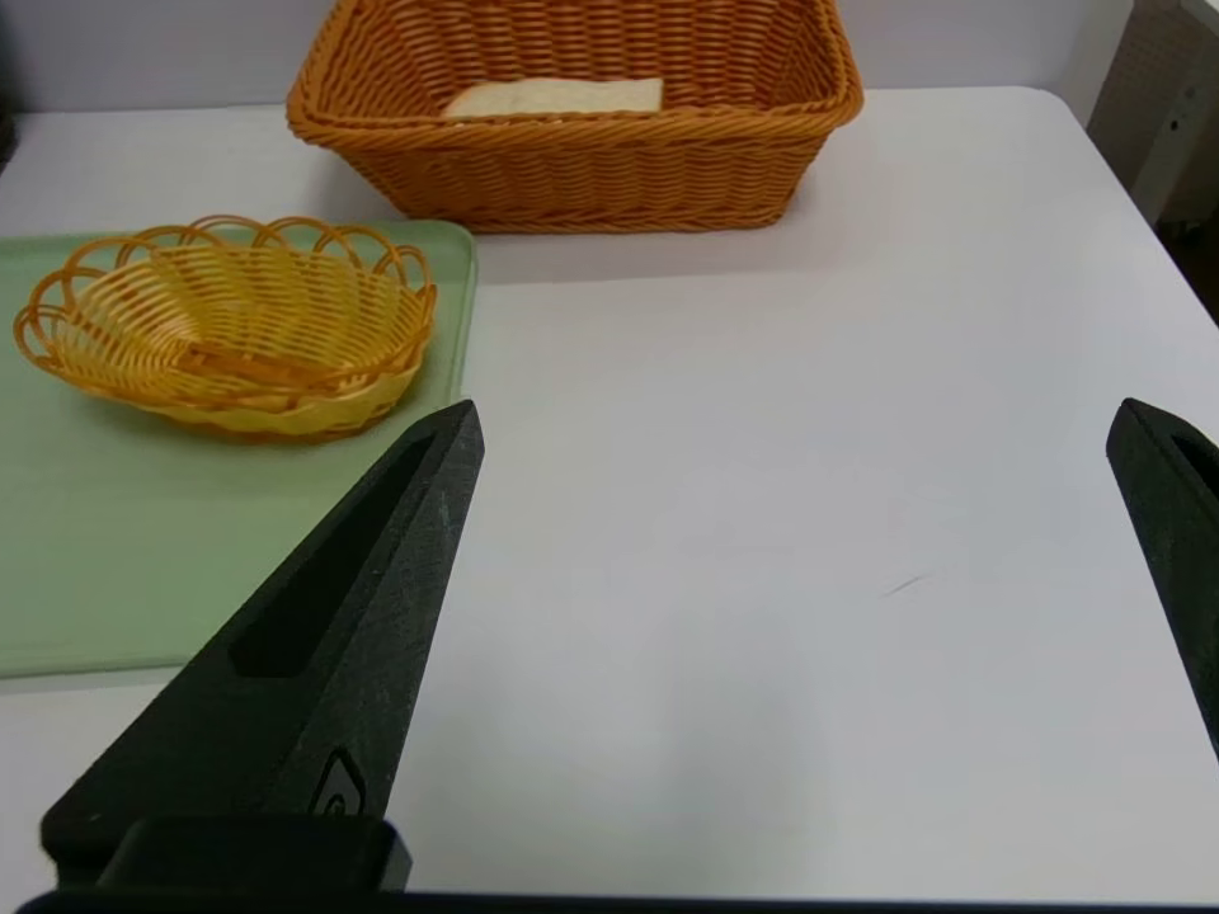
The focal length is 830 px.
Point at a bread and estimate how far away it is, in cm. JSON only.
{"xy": [542, 90], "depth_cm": 51.7}
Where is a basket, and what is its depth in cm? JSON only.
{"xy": [695, 166], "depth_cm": 43.5}
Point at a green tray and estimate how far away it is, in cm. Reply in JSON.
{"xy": [102, 524], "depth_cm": 35.0}
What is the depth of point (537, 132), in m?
0.396
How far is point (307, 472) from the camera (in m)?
0.369
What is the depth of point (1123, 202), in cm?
51.3
